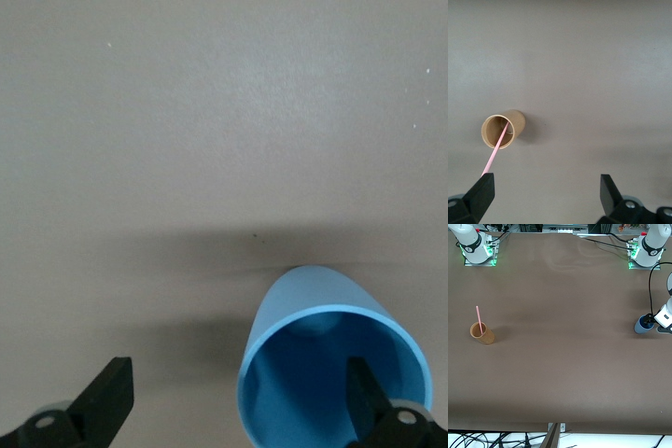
### alignment move for the blue cup seen at (x=317, y=307), in m?
right 0.031, up 0.034

### What is the depth value of the blue cup seen at (x=317, y=307), in m? Digits only.
0.137

